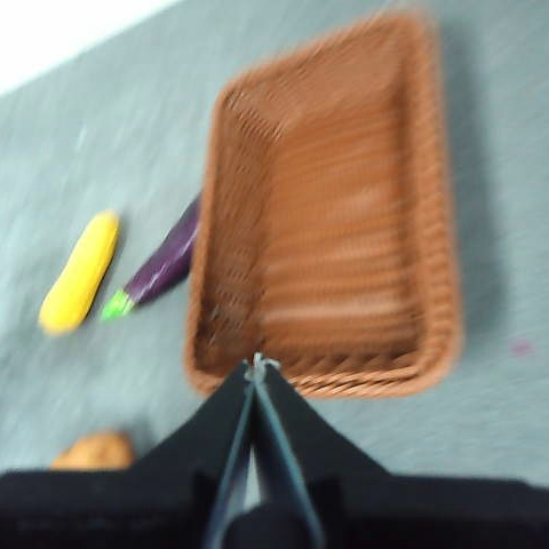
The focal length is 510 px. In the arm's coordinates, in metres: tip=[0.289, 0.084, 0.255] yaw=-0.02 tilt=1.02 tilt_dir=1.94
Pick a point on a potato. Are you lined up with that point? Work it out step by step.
Potato: at (95, 451)
Spot straight below the gripper: (480, 510)
Error right in the picture ≈ -0.285 m
Error up in the picture ≈ 0.054 m
Picture right, in the arm's axes = (cos(yaw), sin(yaw)) = (cos(-0.02), sin(-0.02)) = (1.000, -0.020)
Picture up, in the arm's axes = (-sin(yaw), cos(yaw)) = (0.020, 1.000)
Move = error right × picture right + error up × picture up = -0.285 × (1.000, -0.020) + 0.054 × (0.020, 1.000) = (-0.284, 0.060) m
Target = tip + move = (0.289, 0.084) + (-0.284, 0.060) = (0.005, 0.144) m
Distance to move = √((-0.284)² + 0.060²) = 0.290 m
Lined up (within 0.02 m)? 0.290 ≥ 0.02, so no
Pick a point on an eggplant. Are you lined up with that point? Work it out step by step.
Eggplant: at (161, 263)
Spot straight below the gripper: (480, 510)
Error right in the picture ≈ -0.230 m
Error up in the picture ≈ 0.217 m
Picture right, in the arm's axes = (cos(yaw), sin(yaw)) = (cos(-0.02), sin(-0.02)) = (1.000, -0.020)
Picture up, in the arm's axes = (-sin(yaw), cos(yaw)) = (0.020, 1.000)
Move = error right × picture right + error up × picture up = -0.230 × (1.000, -0.020) + 0.217 × (0.020, 1.000) = (-0.226, 0.222) m
Target = tip + move = (0.289, 0.084) + (-0.226, 0.222) = (0.063, 0.306) m
Distance to move = √((-0.226)² + 0.222²) = 0.317 m
Lined up (within 0.02 m)? 0.317 ≥ 0.02, so no
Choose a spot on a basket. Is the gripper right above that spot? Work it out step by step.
Basket: at (327, 219)
Spot straight below the gripper: (480, 510)
Error right in the picture ≈ -0.068 m
Error up in the picture ≈ 0.218 m
Picture right, in the arm's axes = (cos(yaw), sin(yaw)) = (cos(-0.02), sin(-0.02)) = (1.000, -0.020)
Picture up, in the arm's axes = (-sin(yaw), cos(yaw)) = (0.020, 1.000)
Move = error right × picture right + error up × picture up = -0.068 × (1.000, -0.020) + 0.218 × (0.020, 1.000) = (-0.064, 0.219) m
Target = tip + move = (0.289, 0.084) + (-0.064, 0.219) = (0.225, 0.303) m
Distance to move = √((-0.064)² + 0.219²) = 0.228 m
Lined up (within 0.02 m)? 0.228 ≥ 0.02, so no
